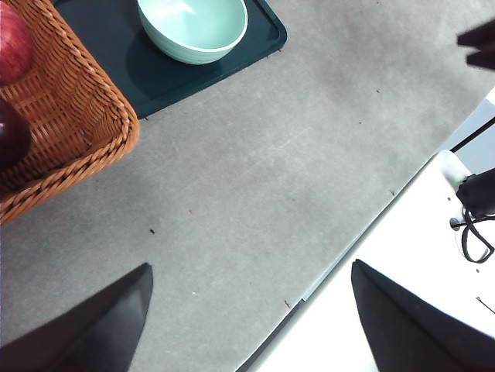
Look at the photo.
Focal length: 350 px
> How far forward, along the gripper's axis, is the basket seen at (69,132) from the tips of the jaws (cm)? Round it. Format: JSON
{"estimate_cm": 23}
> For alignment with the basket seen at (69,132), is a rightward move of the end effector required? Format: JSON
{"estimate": false}
